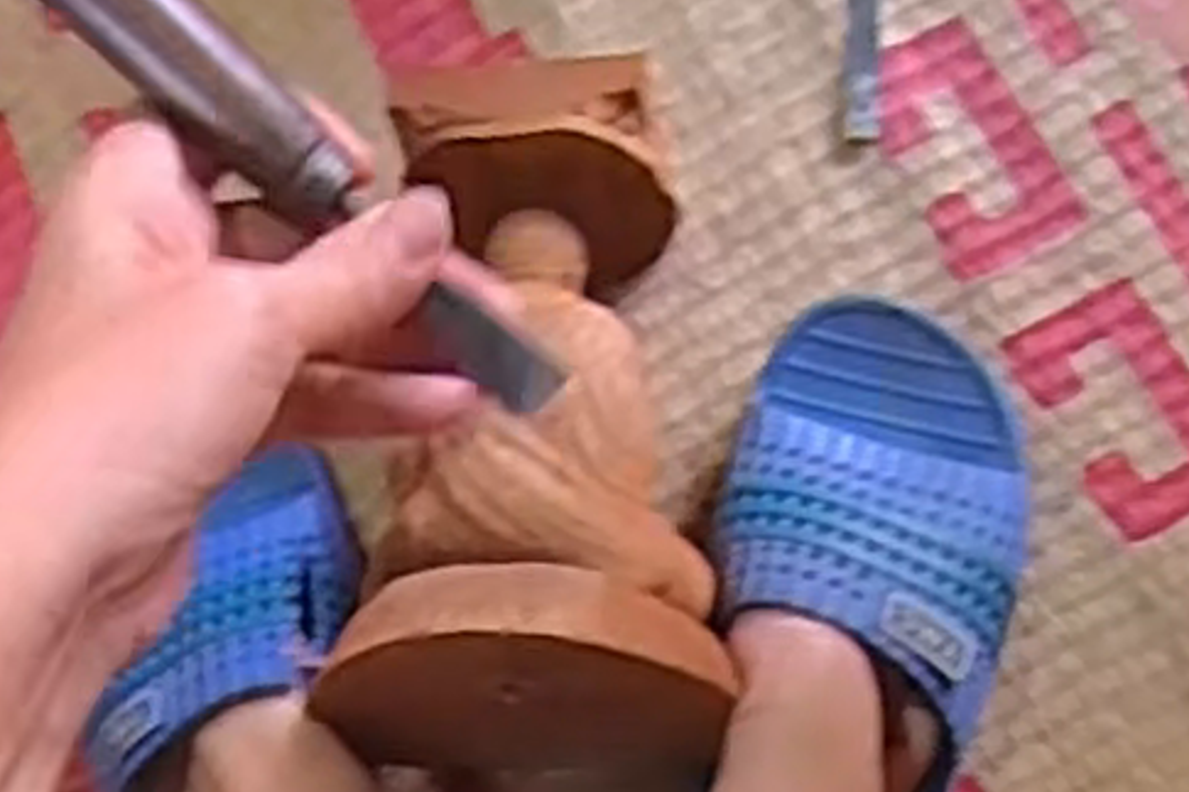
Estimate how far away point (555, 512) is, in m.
0.452
